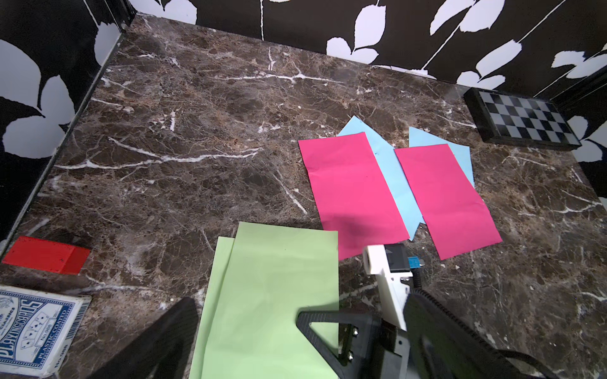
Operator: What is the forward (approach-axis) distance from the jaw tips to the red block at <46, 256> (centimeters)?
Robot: 11.3 cm.
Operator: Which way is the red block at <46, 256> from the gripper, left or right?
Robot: Left.
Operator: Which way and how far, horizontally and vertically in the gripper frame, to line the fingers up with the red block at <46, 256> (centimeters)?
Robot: Left by 27.8 cm, down by 8.5 cm.
